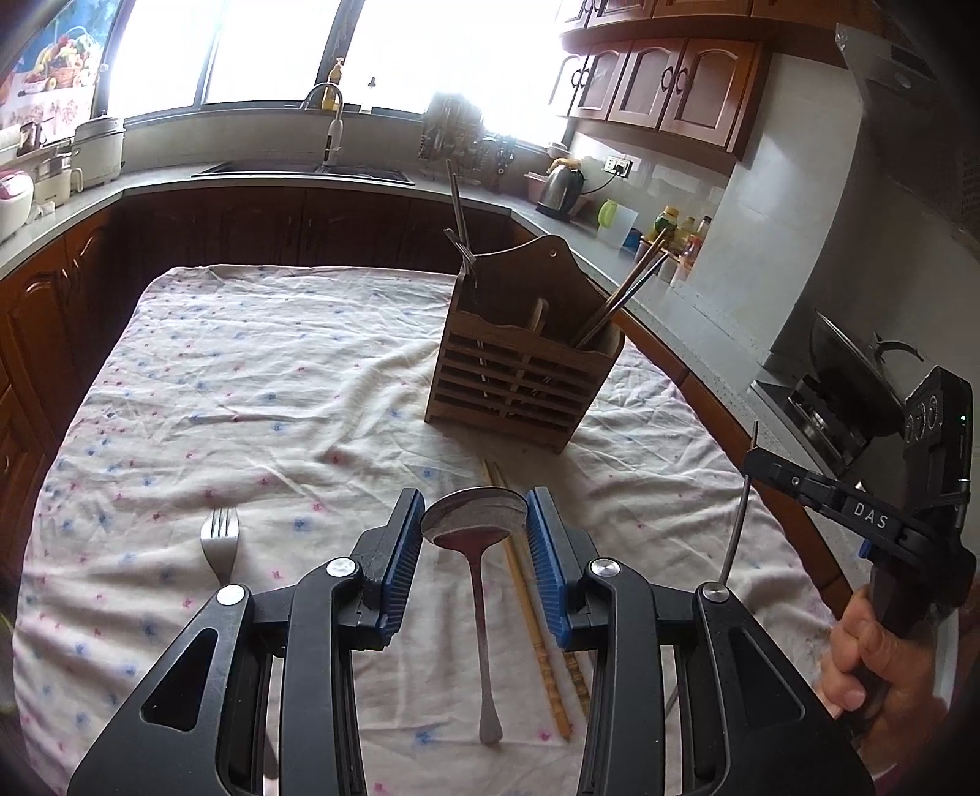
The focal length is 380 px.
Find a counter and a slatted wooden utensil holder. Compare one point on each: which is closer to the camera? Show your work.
Counter: pixel (276, 181), depth ≈ 92.0 cm
Slatted wooden utensil holder: pixel (521, 380), depth ≈ 32.1 cm
Comparison: 32.1 < 92.0
Closer: slatted wooden utensil holder
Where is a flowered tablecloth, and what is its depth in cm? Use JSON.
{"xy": [245, 398], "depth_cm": 30.5}
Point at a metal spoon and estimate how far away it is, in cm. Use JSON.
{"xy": [475, 521], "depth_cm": 11.2}
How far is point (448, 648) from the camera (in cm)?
19.8
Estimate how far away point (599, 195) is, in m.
1.529
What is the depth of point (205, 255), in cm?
98.6
